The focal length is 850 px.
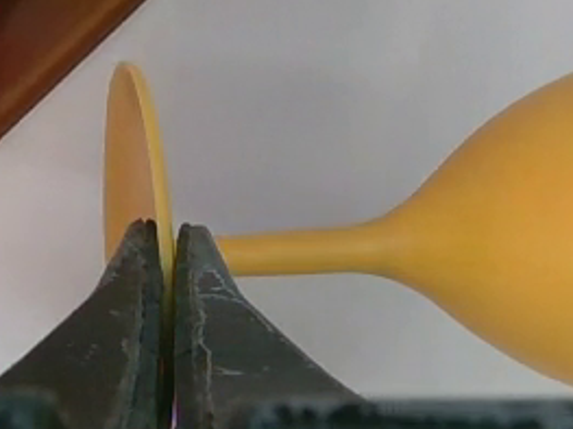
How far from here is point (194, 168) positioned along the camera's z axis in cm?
43.5

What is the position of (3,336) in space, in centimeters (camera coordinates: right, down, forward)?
(-16.0, 6.9, 47.0)

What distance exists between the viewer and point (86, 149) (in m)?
0.465

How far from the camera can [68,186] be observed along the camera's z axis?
0.465m

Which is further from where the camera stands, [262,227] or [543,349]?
[262,227]

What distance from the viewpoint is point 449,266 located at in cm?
16.9

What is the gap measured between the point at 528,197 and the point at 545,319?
2.3cm

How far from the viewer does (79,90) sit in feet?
1.546

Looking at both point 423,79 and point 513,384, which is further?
point 423,79

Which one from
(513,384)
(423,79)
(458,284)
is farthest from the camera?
(423,79)

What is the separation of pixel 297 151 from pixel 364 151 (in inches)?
1.33

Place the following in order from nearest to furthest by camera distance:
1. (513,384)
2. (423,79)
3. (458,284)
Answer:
(458,284) → (513,384) → (423,79)

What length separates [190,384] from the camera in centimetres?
8.1

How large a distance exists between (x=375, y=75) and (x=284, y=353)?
0.325 meters

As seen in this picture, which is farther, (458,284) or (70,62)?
(70,62)

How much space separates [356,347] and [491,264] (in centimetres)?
23.1

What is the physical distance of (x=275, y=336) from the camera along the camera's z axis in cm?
9.6

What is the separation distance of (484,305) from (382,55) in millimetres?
250

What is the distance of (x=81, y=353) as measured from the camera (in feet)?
0.290

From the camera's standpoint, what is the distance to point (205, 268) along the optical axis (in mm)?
118

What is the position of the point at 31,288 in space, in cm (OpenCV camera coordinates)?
(-14.3, 4.2, 46.7)

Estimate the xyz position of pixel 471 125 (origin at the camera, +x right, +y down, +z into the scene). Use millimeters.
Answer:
(80, -40, 383)

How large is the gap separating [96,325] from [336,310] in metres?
0.305
